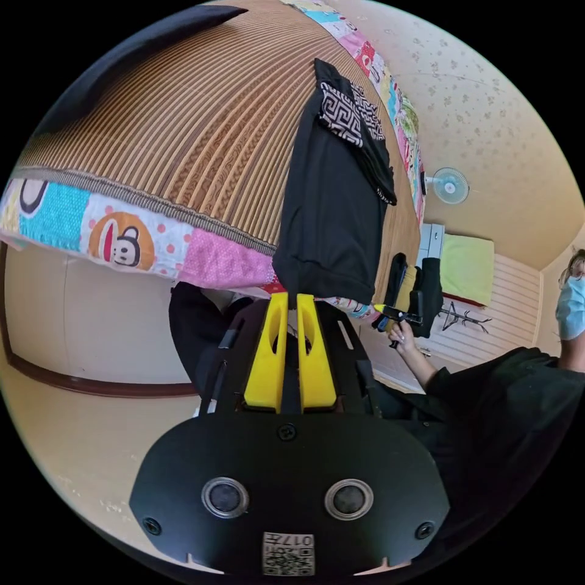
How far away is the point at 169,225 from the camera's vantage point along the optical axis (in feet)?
0.444

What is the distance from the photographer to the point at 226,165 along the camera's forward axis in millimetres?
150

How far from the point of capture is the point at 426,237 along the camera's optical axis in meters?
1.976

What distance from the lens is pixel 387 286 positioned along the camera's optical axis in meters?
0.734

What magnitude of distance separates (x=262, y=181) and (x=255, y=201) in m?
0.031

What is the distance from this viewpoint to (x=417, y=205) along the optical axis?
3.523ft

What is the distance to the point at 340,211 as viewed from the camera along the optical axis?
0.998 feet

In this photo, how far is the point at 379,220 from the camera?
47.3 centimetres

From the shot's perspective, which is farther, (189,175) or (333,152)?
(333,152)

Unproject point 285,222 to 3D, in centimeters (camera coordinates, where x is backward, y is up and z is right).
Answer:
(-22.1, 10.7, -1.4)

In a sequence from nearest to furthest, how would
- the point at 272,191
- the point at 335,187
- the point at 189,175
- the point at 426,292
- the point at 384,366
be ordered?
the point at 189,175 → the point at 272,191 → the point at 335,187 → the point at 426,292 → the point at 384,366

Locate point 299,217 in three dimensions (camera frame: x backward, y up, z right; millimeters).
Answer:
(-234, 121, 6)

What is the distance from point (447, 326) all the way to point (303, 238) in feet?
9.511

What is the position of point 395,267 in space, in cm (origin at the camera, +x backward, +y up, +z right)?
(-70.1, 15.0, 45.8)

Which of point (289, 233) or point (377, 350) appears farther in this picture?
point (377, 350)

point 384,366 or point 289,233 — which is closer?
point 289,233

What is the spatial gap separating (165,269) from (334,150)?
1.160ft

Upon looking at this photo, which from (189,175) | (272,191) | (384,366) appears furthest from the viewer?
(384,366)

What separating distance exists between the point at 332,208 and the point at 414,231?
49.18 inches

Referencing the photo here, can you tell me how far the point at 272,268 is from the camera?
239 mm

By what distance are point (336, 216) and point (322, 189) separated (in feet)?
0.194

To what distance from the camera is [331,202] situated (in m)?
0.283

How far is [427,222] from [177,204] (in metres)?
3.029
